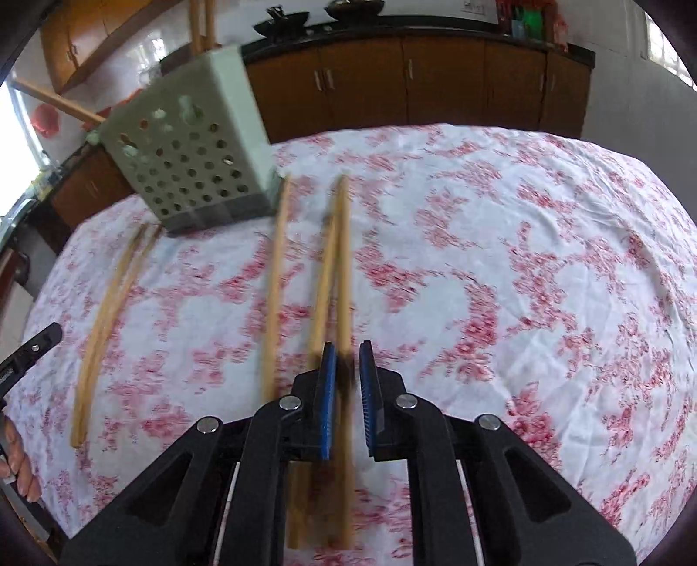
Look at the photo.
estimated depth of the spot at (407,356) (centimetres) = 12.4
the spot at (261,477) camera depth (centimetres) = 4.5
the spot at (232,217) z-depth (centimetres) = 21.0
